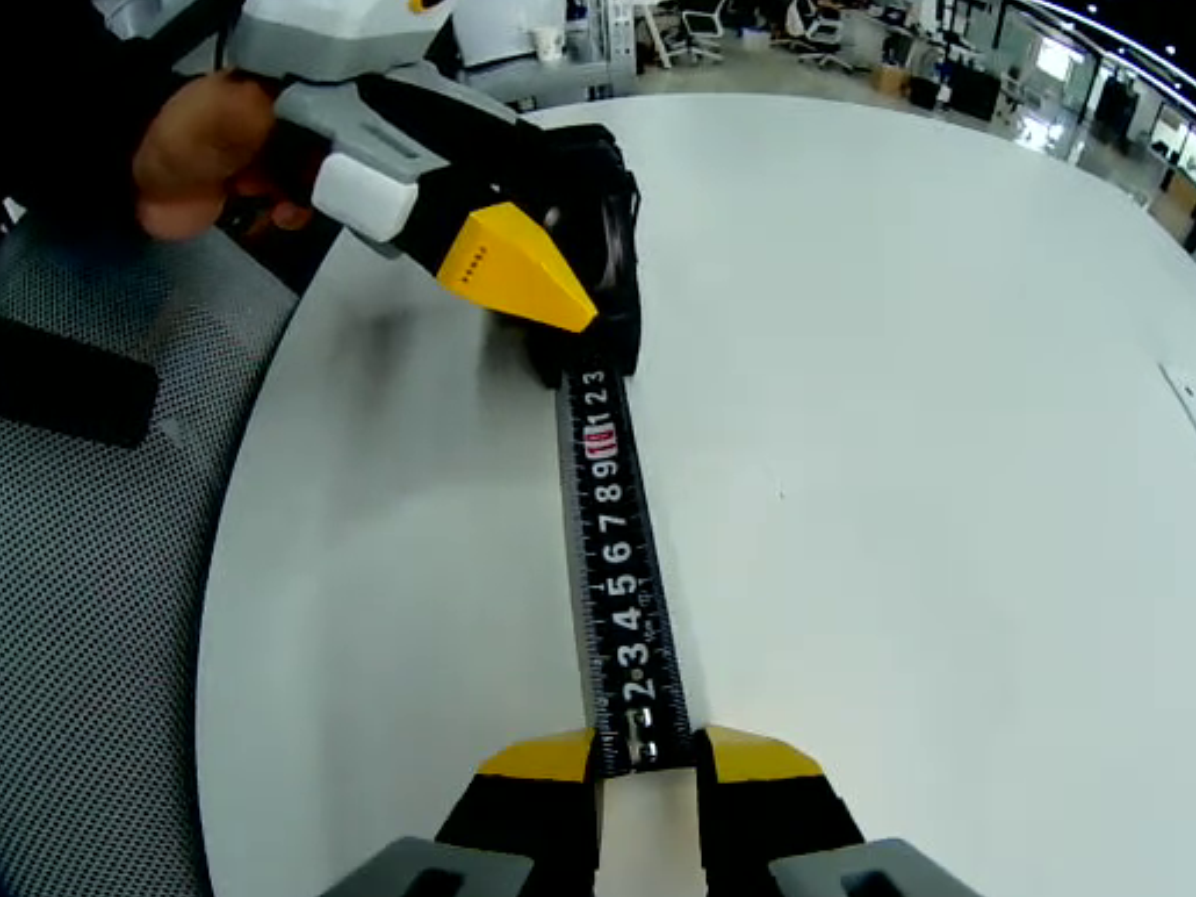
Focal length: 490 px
The span of the tape measure from edge to edge is 2.5cm.
